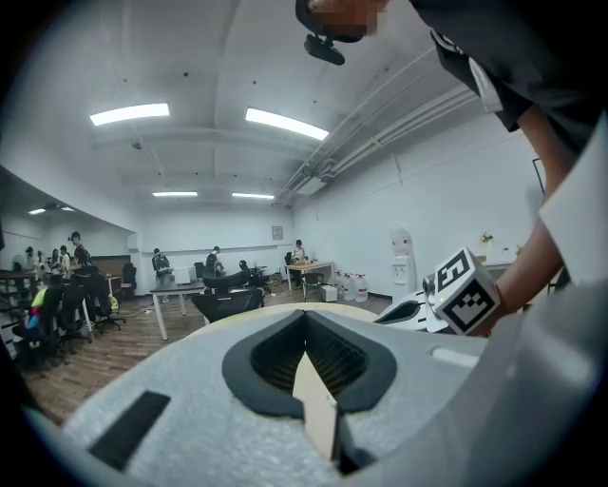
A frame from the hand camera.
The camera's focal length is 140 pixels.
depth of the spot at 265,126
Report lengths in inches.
Approx. 93.5 in
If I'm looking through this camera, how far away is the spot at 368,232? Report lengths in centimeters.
Approx. 294.7 cm
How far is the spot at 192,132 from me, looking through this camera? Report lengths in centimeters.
Approx. 194.8 cm
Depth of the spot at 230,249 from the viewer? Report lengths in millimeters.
Approx. 4666 mm
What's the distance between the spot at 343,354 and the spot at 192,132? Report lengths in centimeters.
Approx. 357.0 cm
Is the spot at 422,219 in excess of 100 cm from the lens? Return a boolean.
True
